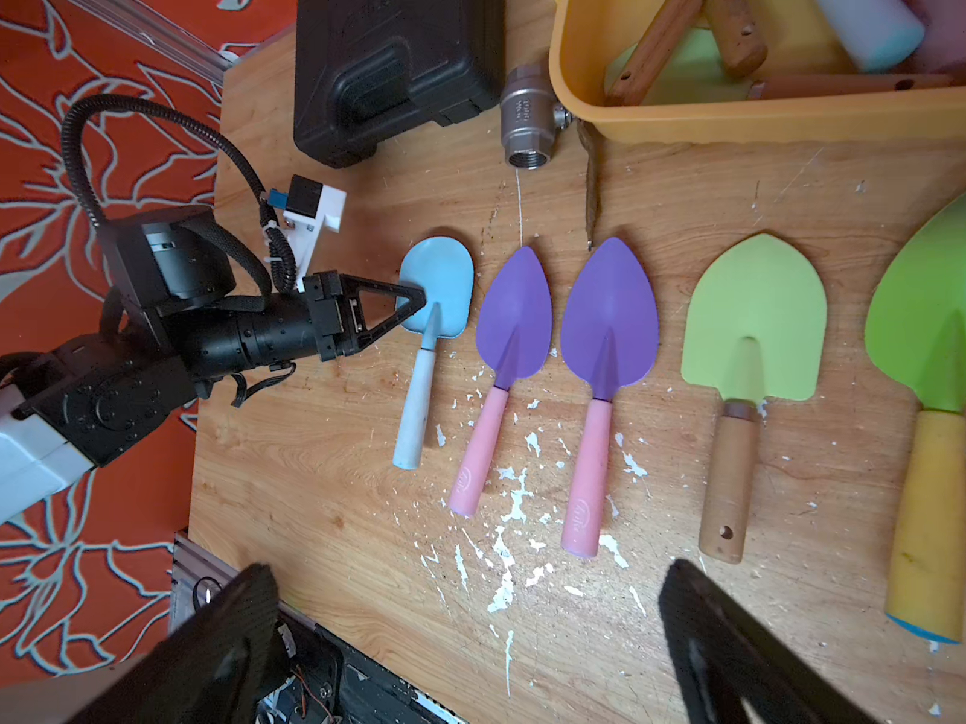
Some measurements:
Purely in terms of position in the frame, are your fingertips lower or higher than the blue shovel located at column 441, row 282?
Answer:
Lower.
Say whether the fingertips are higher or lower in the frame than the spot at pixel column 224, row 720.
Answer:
Higher.
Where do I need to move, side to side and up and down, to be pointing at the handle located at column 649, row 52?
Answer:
Right by 118 millimetres and up by 135 millimetres.
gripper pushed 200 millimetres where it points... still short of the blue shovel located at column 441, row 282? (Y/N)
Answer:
Y.
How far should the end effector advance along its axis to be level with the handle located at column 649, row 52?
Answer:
265 millimetres.
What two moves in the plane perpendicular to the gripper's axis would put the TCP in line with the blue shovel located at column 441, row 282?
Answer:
Left by 31 millimetres and down by 30 millimetres.
